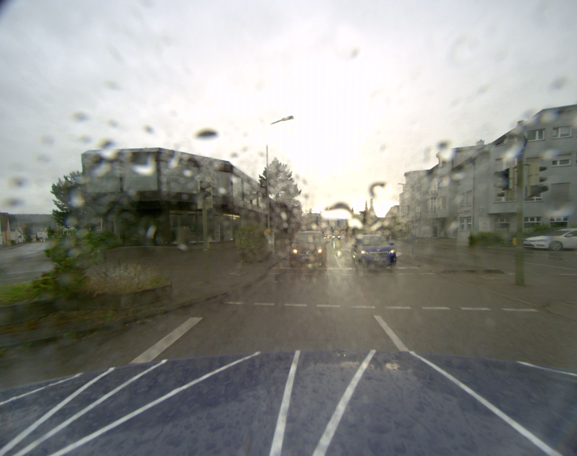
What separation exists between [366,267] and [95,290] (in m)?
8.54

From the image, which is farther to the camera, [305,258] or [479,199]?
[479,199]

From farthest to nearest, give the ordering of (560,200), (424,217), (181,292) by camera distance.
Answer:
(424,217), (560,200), (181,292)

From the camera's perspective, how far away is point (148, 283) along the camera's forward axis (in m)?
5.20

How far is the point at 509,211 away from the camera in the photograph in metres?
21.4

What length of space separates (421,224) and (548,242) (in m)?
21.4

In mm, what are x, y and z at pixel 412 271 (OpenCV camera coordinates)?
(5094, 1773, 8795)

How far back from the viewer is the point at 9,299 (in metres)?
4.16

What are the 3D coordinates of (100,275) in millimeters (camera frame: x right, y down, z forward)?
(-3675, 938, 4509)

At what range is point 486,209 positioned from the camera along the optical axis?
23073 millimetres

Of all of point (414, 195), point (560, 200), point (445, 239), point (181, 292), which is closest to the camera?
point (181, 292)

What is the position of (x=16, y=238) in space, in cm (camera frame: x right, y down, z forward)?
(-9485, 391, 8243)

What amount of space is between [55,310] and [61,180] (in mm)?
27865

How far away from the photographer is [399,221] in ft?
162

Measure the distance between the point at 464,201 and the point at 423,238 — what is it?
8772 mm

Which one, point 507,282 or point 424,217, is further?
point 424,217

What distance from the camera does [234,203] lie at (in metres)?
19.6

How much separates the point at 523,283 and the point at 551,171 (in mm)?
25715

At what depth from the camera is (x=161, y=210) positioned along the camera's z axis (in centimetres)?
1750

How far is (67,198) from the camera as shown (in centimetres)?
2329

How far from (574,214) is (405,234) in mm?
28720

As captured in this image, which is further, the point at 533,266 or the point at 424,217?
the point at 424,217

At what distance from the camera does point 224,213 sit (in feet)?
74.6
